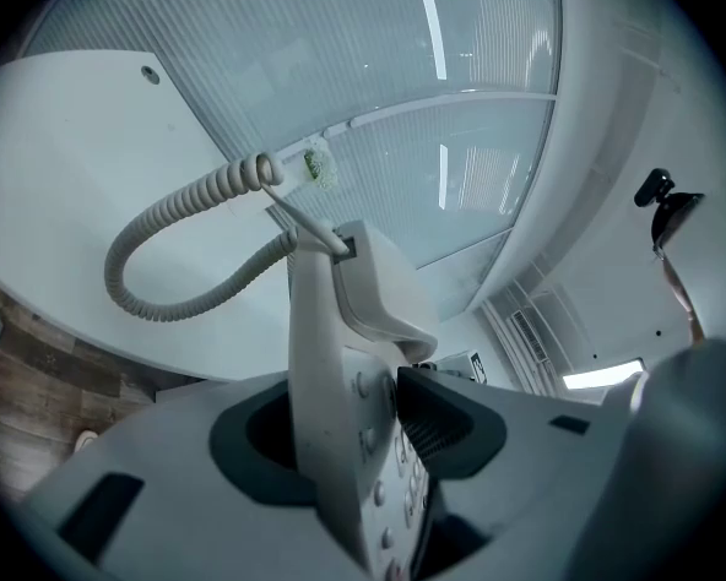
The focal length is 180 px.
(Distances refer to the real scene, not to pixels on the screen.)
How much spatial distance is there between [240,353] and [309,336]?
0.30m

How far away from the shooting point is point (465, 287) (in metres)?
2.04

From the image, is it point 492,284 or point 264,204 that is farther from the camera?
point 492,284

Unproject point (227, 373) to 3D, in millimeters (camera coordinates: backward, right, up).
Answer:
(-231, -205, -128)

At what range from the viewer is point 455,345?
294.4cm

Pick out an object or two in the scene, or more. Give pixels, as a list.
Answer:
- coiled cord [156,218]

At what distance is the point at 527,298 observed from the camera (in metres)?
2.41

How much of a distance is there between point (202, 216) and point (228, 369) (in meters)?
0.28

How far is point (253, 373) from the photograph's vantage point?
0.28 metres

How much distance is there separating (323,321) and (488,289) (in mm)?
3081

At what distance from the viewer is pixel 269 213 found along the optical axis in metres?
0.59

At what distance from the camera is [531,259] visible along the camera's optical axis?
212.0 cm

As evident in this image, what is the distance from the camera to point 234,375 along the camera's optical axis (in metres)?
0.24

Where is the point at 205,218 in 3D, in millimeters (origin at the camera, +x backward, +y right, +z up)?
(-278, -306, 137)

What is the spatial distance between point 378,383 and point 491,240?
1692 millimetres

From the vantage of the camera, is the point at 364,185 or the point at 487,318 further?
the point at 487,318

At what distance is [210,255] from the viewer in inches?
10.79

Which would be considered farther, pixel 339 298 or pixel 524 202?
pixel 524 202
